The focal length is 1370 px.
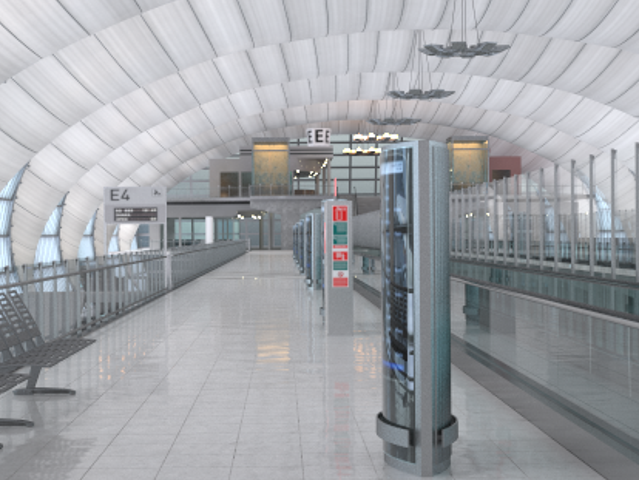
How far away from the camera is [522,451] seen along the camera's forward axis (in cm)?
853

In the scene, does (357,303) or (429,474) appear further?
(357,303)

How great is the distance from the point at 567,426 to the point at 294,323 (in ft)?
41.4

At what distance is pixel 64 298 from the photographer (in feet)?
58.1

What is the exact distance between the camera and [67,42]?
50804mm

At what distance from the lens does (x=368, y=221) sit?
5374 centimetres

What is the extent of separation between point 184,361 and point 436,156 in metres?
7.56

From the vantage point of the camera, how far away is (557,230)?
1687 cm

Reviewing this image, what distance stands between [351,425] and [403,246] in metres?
2.37

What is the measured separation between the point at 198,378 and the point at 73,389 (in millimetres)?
1334

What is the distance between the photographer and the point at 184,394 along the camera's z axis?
11.7 m

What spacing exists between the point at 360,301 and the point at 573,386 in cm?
1877

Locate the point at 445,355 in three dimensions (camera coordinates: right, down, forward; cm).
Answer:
(72, 66, 786)

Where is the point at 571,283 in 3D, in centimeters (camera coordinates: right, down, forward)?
(273, 47, 1483)

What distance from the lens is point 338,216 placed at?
727 inches

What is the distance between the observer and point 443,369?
7831 millimetres

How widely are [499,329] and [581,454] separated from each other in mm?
3730

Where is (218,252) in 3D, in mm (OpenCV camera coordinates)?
(-4474, 542, 60488)

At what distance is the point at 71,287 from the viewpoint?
18392 mm
